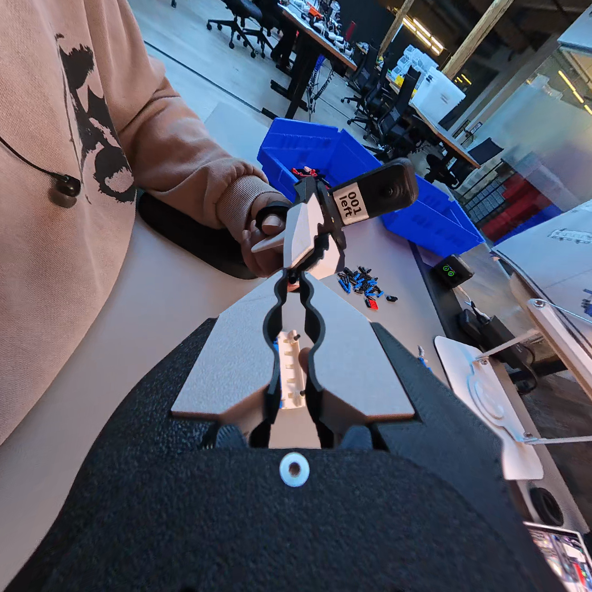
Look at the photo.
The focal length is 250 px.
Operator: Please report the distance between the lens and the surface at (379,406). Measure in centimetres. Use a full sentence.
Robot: The camera sees the surface at (379,406) at a depth of 7 centimetres.
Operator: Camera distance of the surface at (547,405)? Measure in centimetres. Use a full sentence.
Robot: Seen from the camera, the surface at (547,405) lies at a depth of 203 centimetres.
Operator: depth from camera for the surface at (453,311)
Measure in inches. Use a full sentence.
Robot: The surface at (453,311) is at a depth of 23 inches.
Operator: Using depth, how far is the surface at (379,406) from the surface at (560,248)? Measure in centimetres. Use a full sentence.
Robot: The surface at (560,248) lies at a distance from the surface at (379,406) of about 49 centimetres.
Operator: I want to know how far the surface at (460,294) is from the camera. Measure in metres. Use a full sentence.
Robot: The z-distance from the camera to the surface at (460,294) is 0.67 metres.
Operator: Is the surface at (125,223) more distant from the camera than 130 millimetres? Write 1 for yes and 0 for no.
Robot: 1
